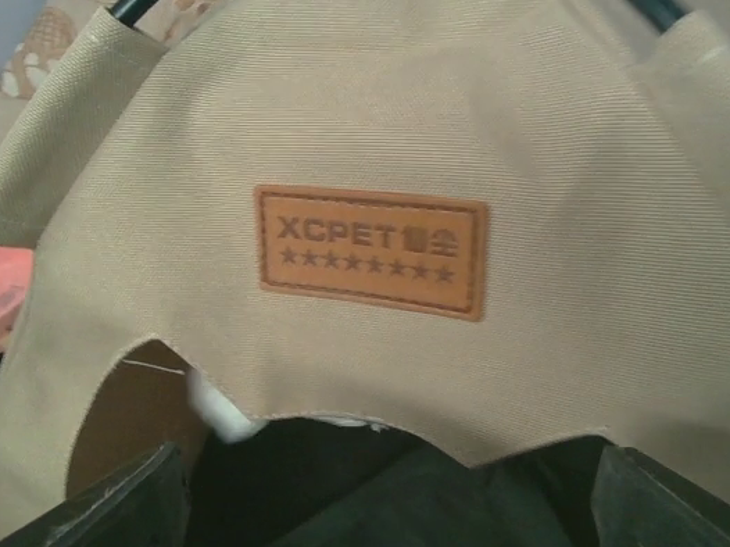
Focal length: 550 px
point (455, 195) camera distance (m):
0.13
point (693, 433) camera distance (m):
0.13
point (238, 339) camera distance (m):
0.16
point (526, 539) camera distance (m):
0.33
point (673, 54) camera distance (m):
0.10
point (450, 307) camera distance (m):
0.14
